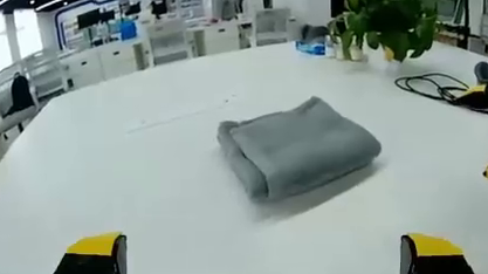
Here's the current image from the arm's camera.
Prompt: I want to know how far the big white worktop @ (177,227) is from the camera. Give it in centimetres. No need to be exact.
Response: about 26 centimetres

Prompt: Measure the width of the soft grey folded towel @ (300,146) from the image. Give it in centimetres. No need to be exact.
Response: about 21 centimetres

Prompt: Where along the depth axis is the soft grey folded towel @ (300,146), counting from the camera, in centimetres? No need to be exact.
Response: about 33 centimetres

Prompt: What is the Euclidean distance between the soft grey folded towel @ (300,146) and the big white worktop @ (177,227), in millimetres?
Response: about 188 millimetres

